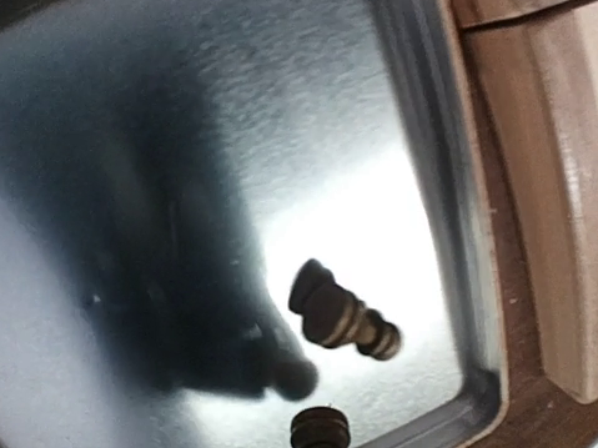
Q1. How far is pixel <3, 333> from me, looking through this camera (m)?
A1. 0.085 m, roughly.

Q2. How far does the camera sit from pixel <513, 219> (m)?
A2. Roughly 0.120 m from the viewpoint.

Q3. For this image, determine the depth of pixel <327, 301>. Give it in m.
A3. It's roughly 0.097 m from the lens.

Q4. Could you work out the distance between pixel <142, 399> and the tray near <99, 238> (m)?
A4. Best guess: 0.045 m.

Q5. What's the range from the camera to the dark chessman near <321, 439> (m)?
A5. It's roughly 0.092 m from the lens.

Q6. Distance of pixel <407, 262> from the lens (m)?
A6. It's roughly 0.111 m from the lens.

